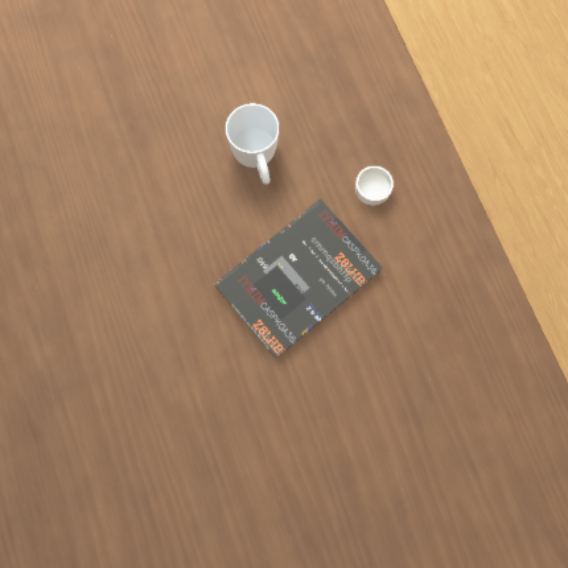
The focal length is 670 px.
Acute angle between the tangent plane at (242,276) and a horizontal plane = 0 deg
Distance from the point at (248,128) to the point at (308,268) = 9.0 in
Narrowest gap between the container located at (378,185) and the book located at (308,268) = 1.8 in
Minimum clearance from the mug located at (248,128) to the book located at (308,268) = 2.4 in
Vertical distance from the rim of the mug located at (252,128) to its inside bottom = 2.4 in
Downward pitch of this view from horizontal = 77 deg
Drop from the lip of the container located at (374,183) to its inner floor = 0.7 in
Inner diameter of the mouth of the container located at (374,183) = 1.8 in
